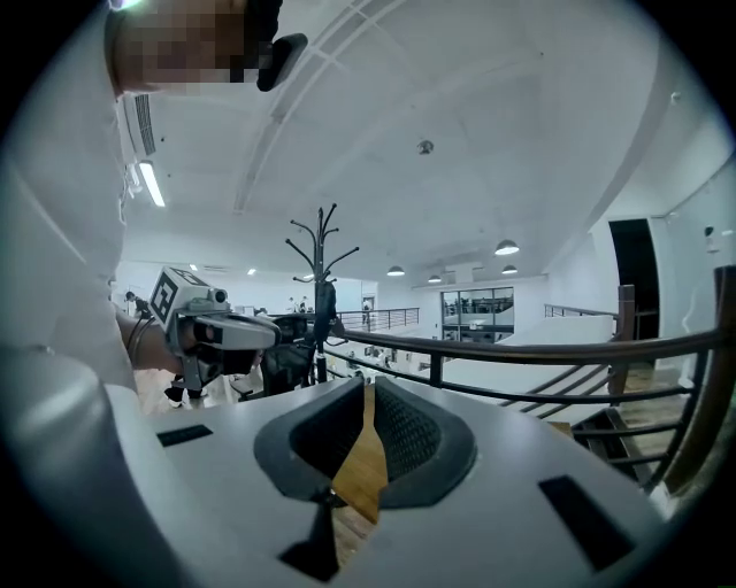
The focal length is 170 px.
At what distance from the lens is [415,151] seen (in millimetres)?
2273

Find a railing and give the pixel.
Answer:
(552, 354)

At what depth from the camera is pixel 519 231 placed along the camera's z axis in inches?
157.01

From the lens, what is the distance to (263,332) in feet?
0.593

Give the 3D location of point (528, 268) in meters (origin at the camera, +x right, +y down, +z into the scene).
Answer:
(5.775, -0.821, 5.030)

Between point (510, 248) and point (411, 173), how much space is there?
254.0 cm

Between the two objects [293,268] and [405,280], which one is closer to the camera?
[293,268]

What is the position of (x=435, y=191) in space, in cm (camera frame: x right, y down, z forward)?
(134.5, -208.4, 321.2)

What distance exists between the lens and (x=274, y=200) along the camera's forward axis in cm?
330.2

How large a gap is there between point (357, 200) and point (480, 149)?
2.619 metres

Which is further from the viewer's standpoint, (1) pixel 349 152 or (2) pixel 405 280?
(2) pixel 405 280

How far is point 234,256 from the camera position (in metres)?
3.400

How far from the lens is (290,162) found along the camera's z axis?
2.368m

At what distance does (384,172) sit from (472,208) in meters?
2.296

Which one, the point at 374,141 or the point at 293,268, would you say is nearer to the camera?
the point at 374,141

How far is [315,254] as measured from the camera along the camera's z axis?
86.8 centimetres

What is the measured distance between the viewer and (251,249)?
11.839ft

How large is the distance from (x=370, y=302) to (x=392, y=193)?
396.0 centimetres
